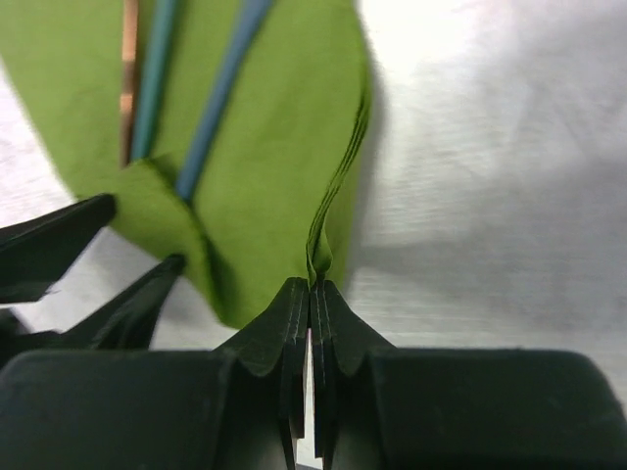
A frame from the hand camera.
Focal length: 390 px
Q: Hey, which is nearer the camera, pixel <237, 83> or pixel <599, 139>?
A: Pixel <599, 139>.
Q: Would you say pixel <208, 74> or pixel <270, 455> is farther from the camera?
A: Pixel <208, 74>.
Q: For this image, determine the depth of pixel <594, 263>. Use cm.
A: 12.4 cm.
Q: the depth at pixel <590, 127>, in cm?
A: 11.1 cm.
